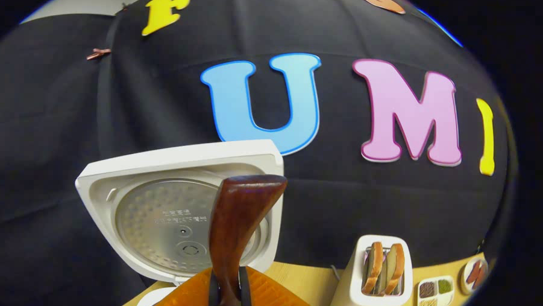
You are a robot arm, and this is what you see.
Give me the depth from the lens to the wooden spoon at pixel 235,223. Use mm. The camera is 86mm from the wooden spoon at pixel 235,223.
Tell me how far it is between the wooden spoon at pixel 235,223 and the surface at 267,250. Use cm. Around 16.9cm, point to point.
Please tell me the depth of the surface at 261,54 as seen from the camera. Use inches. Depth: 19.7in.
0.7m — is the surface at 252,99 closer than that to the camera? Yes
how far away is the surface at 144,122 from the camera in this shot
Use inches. Around 21.9in.
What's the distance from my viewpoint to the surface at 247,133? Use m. 0.526m from the camera.
